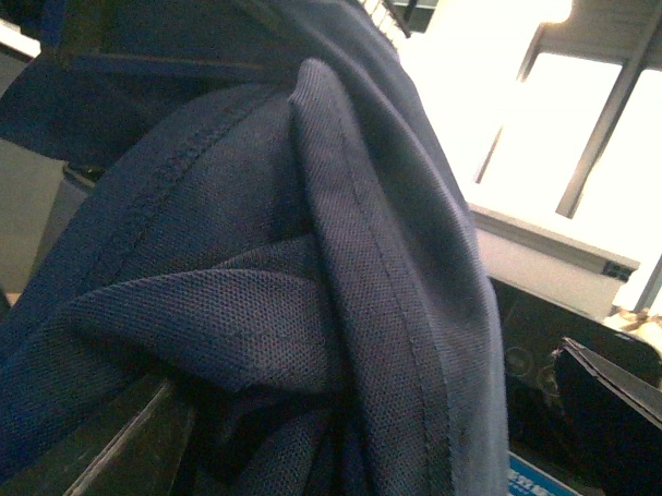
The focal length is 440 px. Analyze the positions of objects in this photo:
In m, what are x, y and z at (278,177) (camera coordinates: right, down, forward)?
(-0.012, -0.016, 0.099)

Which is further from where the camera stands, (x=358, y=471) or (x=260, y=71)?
(x=260, y=71)

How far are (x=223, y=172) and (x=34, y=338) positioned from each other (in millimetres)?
48

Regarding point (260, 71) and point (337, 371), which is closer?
point (337, 371)

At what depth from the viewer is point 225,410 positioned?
8.3cm

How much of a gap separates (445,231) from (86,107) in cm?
11.7

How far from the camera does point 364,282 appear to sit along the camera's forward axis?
0.09m

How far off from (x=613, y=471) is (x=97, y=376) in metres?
0.10

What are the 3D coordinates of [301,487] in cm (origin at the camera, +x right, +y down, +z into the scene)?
(-0.5, 4.3, 7.7)

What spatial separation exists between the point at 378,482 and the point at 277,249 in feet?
0.15

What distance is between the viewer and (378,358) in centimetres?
7.9

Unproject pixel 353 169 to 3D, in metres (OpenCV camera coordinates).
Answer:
(0.005, -0.018, 0.098)

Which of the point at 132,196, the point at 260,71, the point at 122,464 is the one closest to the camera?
the point at 122,464

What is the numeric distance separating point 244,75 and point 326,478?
0.10m

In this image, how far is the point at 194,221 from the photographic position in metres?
0.09

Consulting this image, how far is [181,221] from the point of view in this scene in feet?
0.29

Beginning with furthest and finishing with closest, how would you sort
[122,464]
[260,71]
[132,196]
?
[260,71], [132,196], [122,464]

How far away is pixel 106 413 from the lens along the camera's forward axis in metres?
0.07

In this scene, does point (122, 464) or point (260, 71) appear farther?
point (260, 71)

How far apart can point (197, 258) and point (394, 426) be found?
0.05m

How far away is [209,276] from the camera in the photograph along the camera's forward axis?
77 mm

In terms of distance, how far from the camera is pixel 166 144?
9.7 cm

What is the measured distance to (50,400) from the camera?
7.9 centimetres
